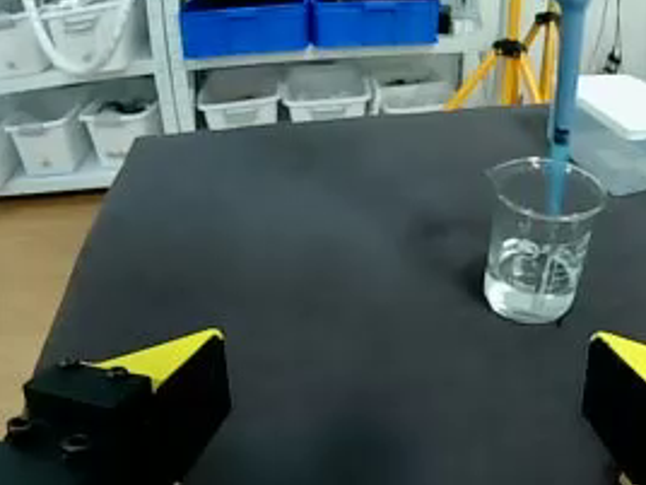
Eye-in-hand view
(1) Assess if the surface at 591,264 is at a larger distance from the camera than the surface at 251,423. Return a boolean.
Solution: True
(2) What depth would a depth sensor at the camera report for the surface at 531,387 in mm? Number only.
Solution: 248
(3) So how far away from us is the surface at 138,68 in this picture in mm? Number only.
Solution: 1571
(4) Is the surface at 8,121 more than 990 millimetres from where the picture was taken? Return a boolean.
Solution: True
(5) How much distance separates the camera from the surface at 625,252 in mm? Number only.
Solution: 324
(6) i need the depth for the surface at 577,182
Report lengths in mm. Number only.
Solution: 265
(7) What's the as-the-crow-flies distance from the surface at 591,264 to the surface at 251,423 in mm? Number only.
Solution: 246
